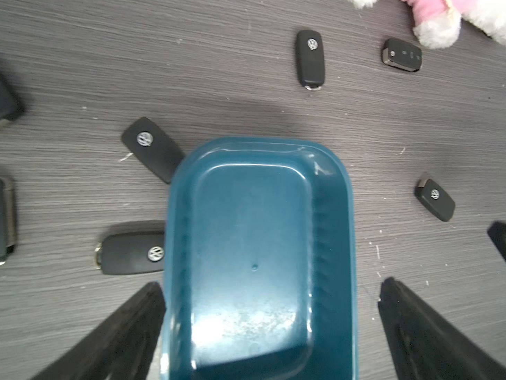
Q1. I'd like the distance from the camera to the black car key @ (310, 64). (in centimeters) A rough figure will do.
A1. ~29 cm.

Q2. Not the length, the width: how wide is the black car key @ (310, 64)? (in centimeters) A rough figure will do.
A2. ~4 cm.

